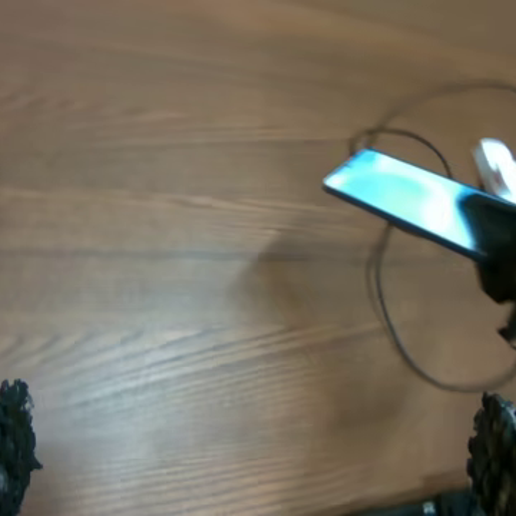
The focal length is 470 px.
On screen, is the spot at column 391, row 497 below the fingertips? Yes.
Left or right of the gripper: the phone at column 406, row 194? Right.
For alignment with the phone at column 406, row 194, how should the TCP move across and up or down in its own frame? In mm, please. 127 mm right; 54 mm down.
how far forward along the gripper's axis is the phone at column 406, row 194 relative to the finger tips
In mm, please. 315 mm.
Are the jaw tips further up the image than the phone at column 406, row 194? No.
